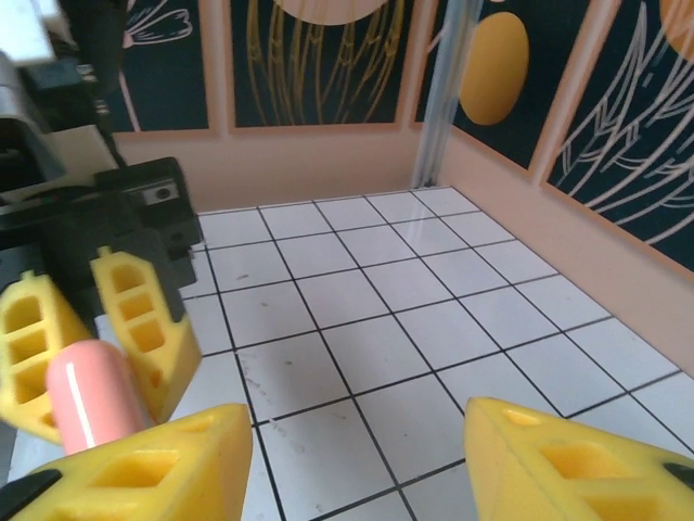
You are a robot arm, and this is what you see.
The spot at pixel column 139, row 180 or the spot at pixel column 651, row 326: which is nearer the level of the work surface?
spot at pixel column 651, row 326
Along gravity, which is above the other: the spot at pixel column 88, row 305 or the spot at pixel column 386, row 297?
spot at pixel column 88, row 305
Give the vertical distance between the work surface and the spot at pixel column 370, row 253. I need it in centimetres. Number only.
0.0
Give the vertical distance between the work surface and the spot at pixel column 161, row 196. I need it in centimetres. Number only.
27.5
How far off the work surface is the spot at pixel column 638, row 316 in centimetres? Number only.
2.2
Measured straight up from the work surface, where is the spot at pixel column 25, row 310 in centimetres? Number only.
25.8
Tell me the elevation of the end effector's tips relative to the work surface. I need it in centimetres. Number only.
28.6
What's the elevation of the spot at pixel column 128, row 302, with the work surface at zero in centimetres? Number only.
25.9
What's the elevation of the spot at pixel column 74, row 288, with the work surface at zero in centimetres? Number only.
24.0
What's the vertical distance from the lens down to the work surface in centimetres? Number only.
36.8
